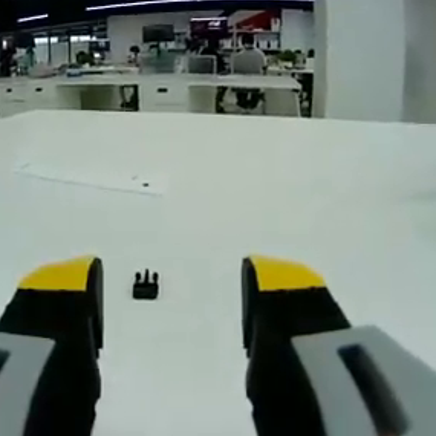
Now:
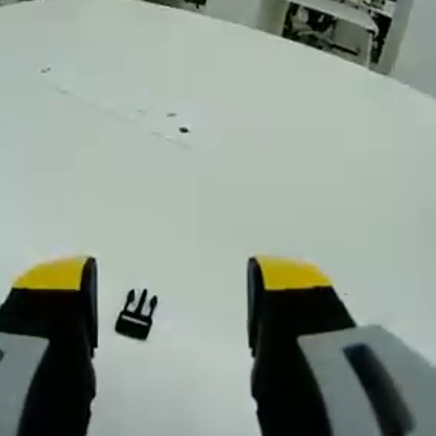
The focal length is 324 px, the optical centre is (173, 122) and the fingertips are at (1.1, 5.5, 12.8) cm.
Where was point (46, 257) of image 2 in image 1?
[49, 261]
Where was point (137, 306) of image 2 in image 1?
[144, 279]
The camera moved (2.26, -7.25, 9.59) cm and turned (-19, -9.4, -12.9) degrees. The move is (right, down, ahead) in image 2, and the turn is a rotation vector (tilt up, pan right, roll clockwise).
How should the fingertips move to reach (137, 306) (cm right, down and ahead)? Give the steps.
Match in image 1: (144, 279)
Lens distortion: large, but it mostly cancels out here
Corrected for the turn = (144, 279) rotated by (19, 9.4, 12.9) degrees = (178, 157)
Parallax in y = 157 - 306 = -149 px
Pixels from centre = 157 - 122 = 35 px
Depth = (focal length · move down - pixels from centre · move ahead) / parallax = (324 · (-7.25) - 35 · 9.59) / (-149) = (-2349 - 335.65) / (-149) = -2684.65 / (-149) = 18.0 cm
Right of the camera ≈ -2.3 cm
Down from the camera ≈ 11.6 cm
Offset = (right, down, depth) - fingertips = (-2.3, 11.6, 18.0) - (1.1, 5.5, 12.8) = (-3.4, 6.1, 5.2) cm
Would the fingertips close on that exact spot? no
